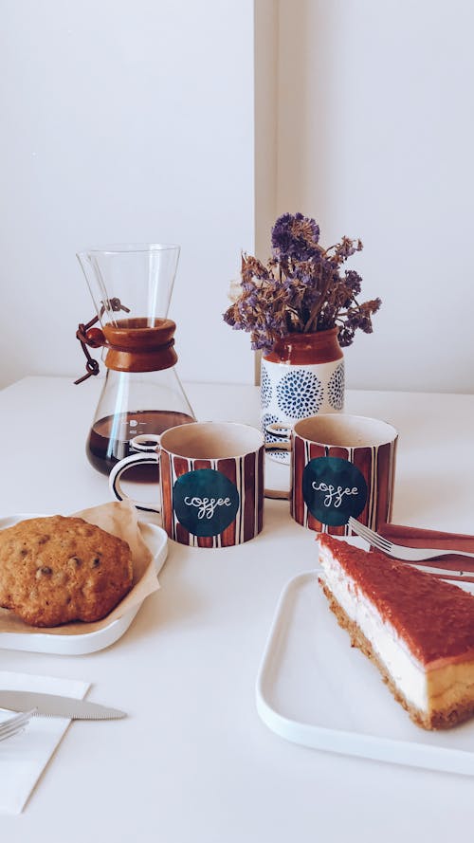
Question: What depth does the camera see the chemex coffee maker at?
Answer: 93 centimetres

Question: What depth does the camera see the striped ceramic mug @ (204, 481) at?
Answer: 82 centimetres

Question: What depth does the camera see the ceramic vase at?
Answer: 97 centimetres

Question: What depth does the camera see the mug handle @ (136, 460) at?
Answer: 88 centimetres

Question: What depth does the camera see the point at (44, 119) at?
Answer: 129 centimetres

Question: What depth does the camera see the point at (233, 519) at?
Answer: 84 centimetres

Question: please estimate depth for the point at (456, 132)
Answer: 127 centimetres

Question: Taking depth into account, what's the distance between the mug handle @ (136, 460) and the chemex coffee maker @ (131, 350)?
Answer: 10 centimetres

